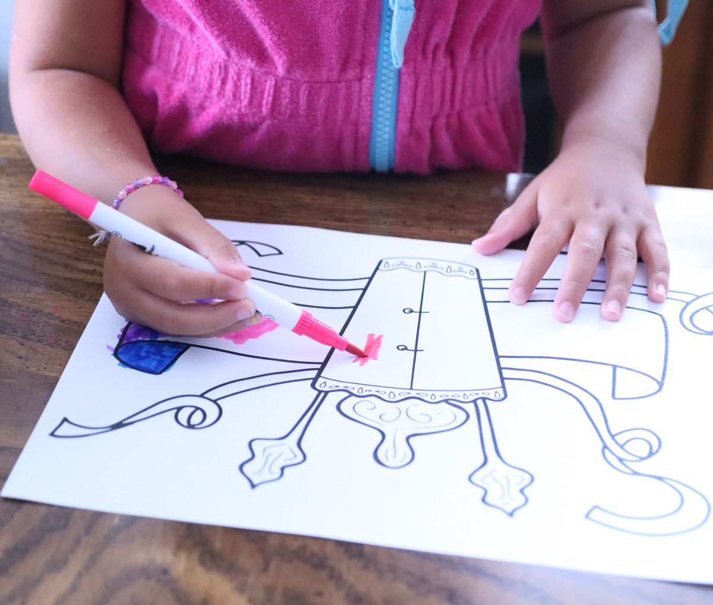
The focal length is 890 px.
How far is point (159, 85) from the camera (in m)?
0.415
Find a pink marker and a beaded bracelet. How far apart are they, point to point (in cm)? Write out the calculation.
Pink marker: at (183, 258), depth ≈ 30.8 cm
Beaded bracelet: at (128, 191), depth ≈ 34.1 cm
Offset in the image plane ≈ 3.9 cm
Depth offset = 34.1 − 30.8 = 3.3 cm
Total distance = √(offset in the image plane² + depth offset²) = √(3.9² + 3.3²) = 5.1 cm
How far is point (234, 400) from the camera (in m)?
0.294
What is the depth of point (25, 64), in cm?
38.7
